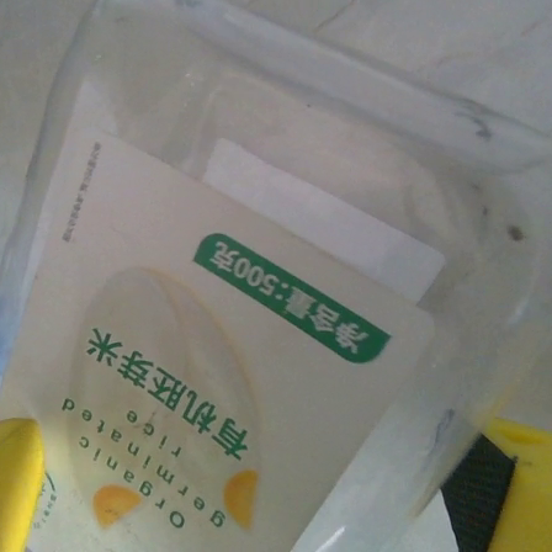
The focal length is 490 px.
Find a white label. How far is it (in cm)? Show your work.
Position in the image: (205, 366)
Endpoints: (29, 299), (326, 496)
Size in pixels = sqrt((326 - 29)^2 + (496 - 299)^2) = 356 px
True size: about 5.9 cm
Depth = focal length * true size / size in pixels = 490 * 5.9 / 356 = 8.1 cm
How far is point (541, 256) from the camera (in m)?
0.100
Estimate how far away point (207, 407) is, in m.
0.076
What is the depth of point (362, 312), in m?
0.068
